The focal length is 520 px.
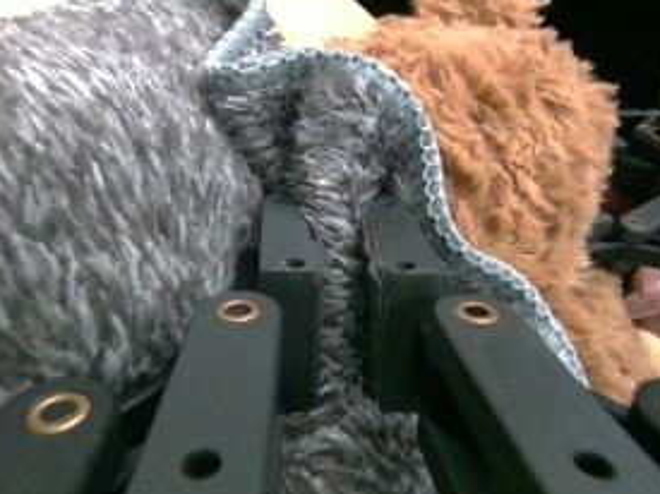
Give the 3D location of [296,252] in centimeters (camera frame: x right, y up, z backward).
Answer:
(-0.6, -0.1, -8.7)

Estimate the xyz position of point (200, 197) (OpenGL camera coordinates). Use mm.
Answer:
(-24, 9, -96)

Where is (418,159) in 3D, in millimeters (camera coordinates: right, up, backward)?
(17, 17, -105)

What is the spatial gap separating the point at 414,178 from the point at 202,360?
0.06 m

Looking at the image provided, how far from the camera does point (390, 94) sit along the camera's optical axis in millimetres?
105

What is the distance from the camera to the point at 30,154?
8.0 cm

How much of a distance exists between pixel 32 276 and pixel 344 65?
70 mm

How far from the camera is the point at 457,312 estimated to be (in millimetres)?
76

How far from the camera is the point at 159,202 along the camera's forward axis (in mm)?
98

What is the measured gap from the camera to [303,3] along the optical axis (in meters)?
0.48

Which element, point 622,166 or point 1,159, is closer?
point 1,159

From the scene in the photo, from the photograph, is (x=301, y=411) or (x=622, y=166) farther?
(x=622, y=166)

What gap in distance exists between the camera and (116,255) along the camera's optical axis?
0.295 feet

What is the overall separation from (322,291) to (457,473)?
0.04 metres

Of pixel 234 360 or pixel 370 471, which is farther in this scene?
pixel 370 471

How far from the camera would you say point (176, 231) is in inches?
3.87

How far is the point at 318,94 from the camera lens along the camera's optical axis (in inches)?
4.13

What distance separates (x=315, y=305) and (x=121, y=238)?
0.04 meters

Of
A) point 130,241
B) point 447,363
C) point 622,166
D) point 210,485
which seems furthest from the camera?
point 622,166

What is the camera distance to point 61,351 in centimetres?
7.3

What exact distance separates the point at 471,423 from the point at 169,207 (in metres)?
0.07

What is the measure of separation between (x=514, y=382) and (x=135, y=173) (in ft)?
0.24

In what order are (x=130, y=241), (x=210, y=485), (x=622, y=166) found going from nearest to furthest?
(x=210, y=485)
(x=130, y=241)
(x=622, y=166)
